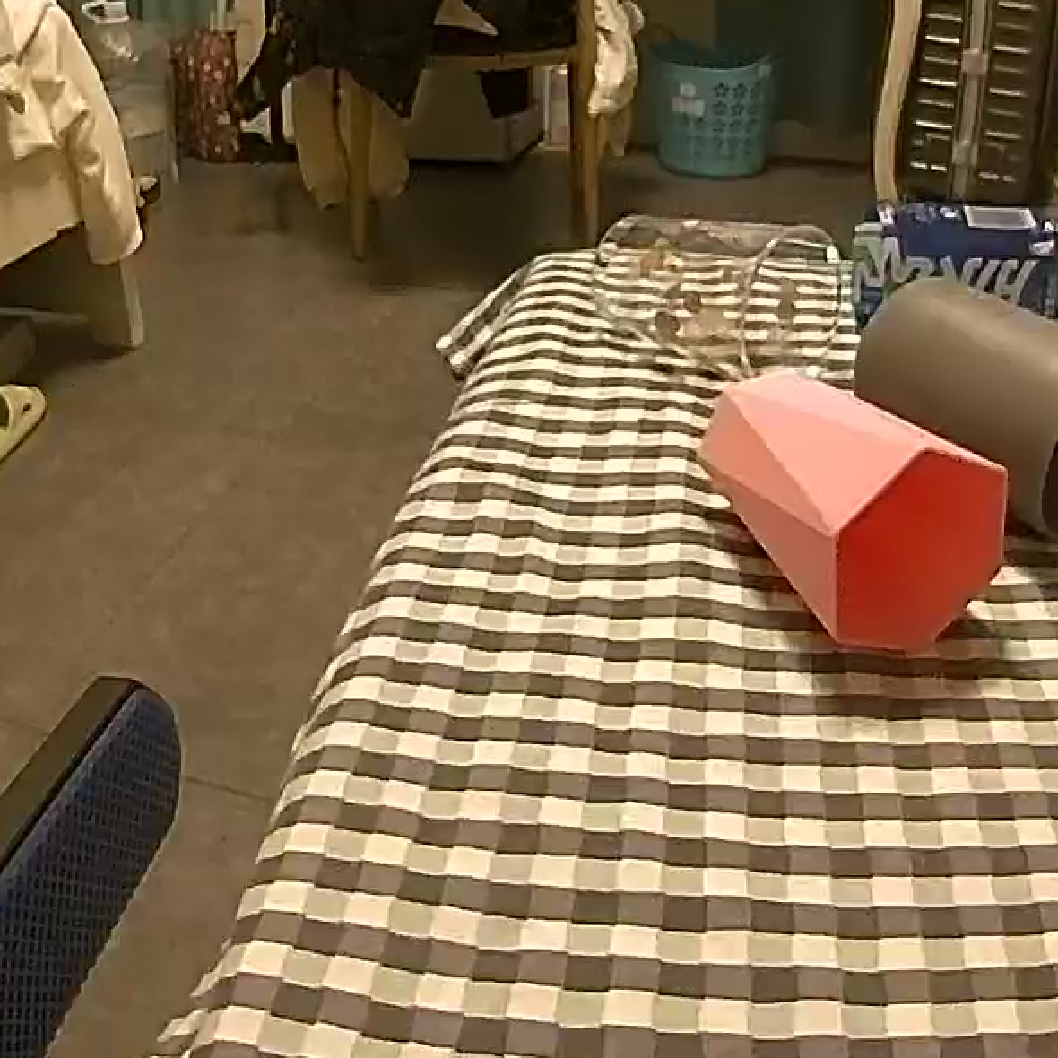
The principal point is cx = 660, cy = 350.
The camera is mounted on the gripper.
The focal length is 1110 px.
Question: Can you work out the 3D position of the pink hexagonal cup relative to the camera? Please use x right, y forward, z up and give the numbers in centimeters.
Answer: (6.5, 29.1, -3.6)

